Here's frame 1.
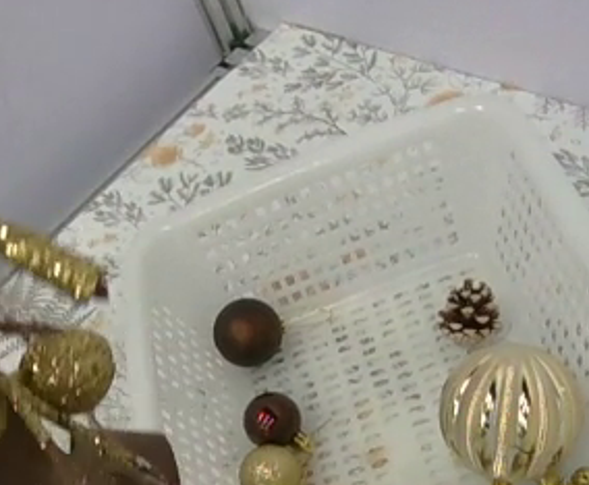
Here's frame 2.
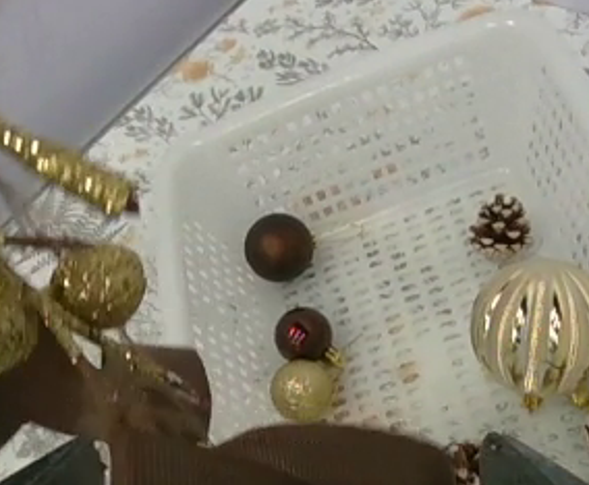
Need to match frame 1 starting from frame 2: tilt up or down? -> up
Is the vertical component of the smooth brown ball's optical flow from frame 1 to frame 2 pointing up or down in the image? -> up
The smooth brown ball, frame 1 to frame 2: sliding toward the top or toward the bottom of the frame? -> toward the top
